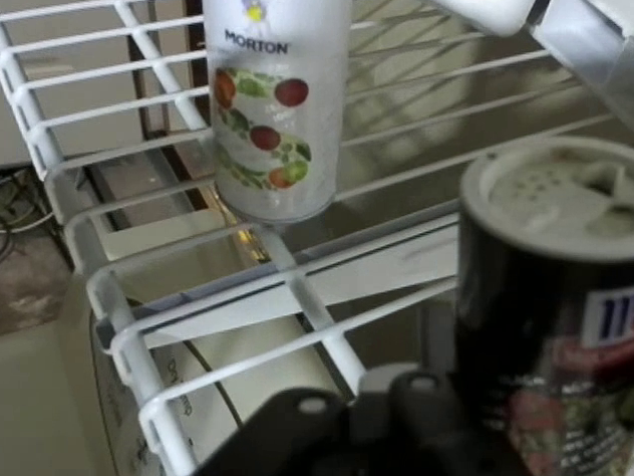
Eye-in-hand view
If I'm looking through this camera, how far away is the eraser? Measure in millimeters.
not visible
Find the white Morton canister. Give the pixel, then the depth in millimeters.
x=279, y=62, 203 millimetres
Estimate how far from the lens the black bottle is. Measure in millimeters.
119
